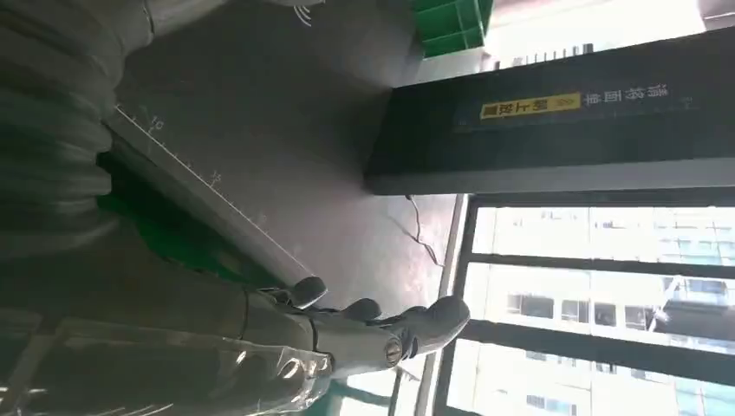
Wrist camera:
(1) How far away from the viewer does the spot at column 600, row 124 sit? Measure in inches. Tell me briefly.
Solution: 12.5 inches.
(2) Determine whether the spot at column 569, row 166 is positioned at a distance of less than 6 inches from the camera. (Y/N)
Solution: N
(3) Depth reading at the spot at column 659, row 145? Measure in inches. Tell me briefly.
Solution: Maybe 11.3 inches.
(4) Please tell me the depth of the spot at column 679, row 152 as seen from the camera. Measure in inches. Tell me briefly.
Solution: Estimated at 11.0 inches.
(5) The spot at column 691, row 117 closer than 6.3 inches to the lens? (Y/N)
Solution: N
(6) Find the depth of the spot at column 619, row 121. Measure in inches. Answer in a sentence.
Solution: I'd estimate 12.3 inches.
(7) Estimate the camera's range to the spot at column 698, row 134. Measure in inches. Tell me briefly.
Solution: About 11.0 inches from the camera.
